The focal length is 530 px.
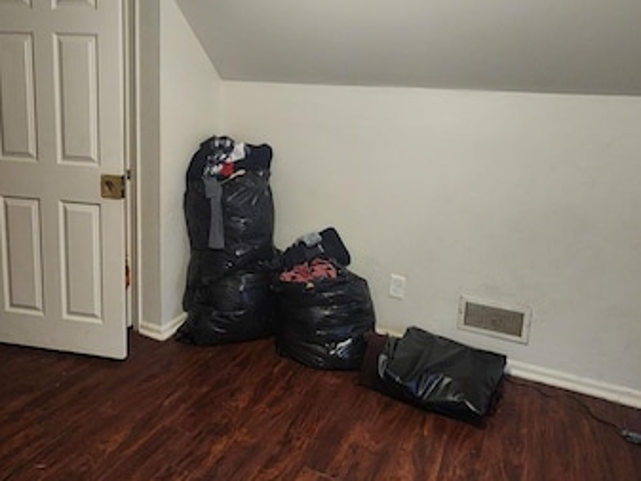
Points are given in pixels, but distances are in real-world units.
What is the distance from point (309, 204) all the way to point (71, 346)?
1424 mm

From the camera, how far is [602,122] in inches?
92.4

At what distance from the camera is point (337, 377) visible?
103 inches

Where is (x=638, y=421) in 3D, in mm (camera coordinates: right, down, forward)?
(1341, 747, 2465)

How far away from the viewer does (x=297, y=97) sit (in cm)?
286

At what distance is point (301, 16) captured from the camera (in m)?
2.37

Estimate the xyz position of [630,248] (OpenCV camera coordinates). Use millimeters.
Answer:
(1345, 15, 2434)

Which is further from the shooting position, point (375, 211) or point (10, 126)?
point (375, 211)

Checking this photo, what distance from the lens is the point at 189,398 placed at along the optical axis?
2.39 meters

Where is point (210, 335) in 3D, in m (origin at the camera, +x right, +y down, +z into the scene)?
(-0.58, 0.48, 2.81)

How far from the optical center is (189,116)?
2.77m

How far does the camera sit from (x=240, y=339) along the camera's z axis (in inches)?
113

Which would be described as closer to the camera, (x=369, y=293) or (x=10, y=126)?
(x=10, y=126)

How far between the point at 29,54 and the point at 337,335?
1.95m

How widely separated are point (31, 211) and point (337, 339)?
1.60 m

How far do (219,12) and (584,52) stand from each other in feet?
5.37

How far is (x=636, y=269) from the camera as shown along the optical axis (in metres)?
2.44

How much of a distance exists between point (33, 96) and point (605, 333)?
2818 mm

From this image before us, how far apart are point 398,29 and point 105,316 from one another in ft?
6.26

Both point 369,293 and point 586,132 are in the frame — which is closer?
point 586,132

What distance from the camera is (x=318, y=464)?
2.06 metres
